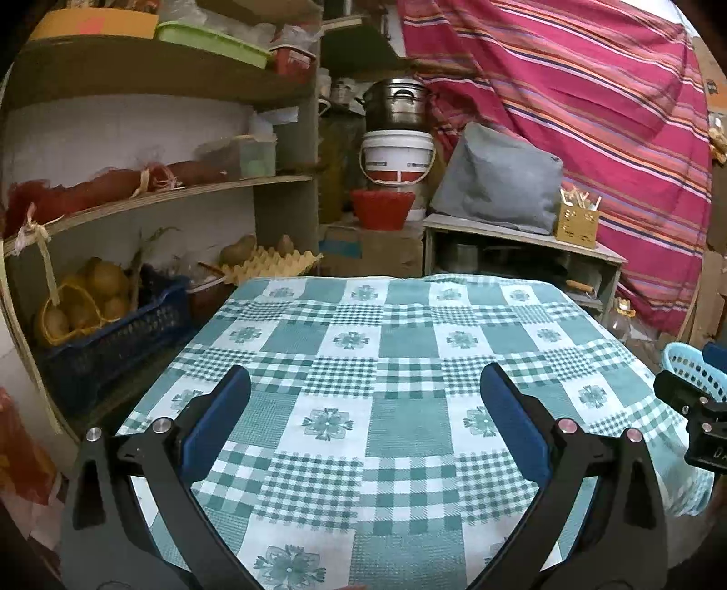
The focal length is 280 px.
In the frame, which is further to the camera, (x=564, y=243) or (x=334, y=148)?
(x=334, y=148)

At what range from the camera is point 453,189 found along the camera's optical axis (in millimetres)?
1022

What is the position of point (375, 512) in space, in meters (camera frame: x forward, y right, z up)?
(0.163, 0.009, -0.170)

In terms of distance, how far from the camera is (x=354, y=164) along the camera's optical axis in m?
1.153

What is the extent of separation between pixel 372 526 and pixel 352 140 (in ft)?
4.220

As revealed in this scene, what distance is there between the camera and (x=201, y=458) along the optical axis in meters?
0.062

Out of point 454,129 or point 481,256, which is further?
point 454,129

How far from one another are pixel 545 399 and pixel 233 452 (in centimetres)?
33.6

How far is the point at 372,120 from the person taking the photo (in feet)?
3.246

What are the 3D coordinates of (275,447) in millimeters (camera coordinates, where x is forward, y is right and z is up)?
(219, -81, -145)

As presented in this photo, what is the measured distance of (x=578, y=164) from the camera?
866 millimetres

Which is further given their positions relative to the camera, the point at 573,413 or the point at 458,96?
the point at 458,96

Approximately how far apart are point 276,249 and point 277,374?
0.740 meters

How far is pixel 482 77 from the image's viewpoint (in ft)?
2.988

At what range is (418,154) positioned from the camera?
100.6 centimetres

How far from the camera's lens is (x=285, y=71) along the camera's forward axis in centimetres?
58.6

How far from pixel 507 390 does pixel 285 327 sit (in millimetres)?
372

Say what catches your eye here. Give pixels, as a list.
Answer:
- dark blue crate [114,336]
